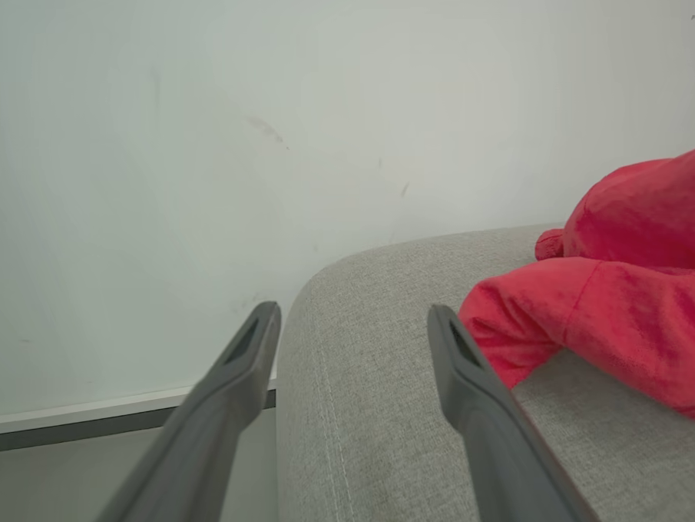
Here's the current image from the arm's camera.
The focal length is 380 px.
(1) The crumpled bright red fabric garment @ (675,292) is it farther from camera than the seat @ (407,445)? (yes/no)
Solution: No
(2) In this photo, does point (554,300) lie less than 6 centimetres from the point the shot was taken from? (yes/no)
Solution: No
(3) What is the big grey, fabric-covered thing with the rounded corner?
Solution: A padded seat, perhaps a sofa
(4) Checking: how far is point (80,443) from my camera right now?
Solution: 54.7 centimetres
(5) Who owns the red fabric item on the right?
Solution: I can't tell from the photo who owns it.
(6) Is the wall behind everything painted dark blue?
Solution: No, it's pale.
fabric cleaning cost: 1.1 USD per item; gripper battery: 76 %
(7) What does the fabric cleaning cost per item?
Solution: The fabric cleaning costs 1.1 USD per item.
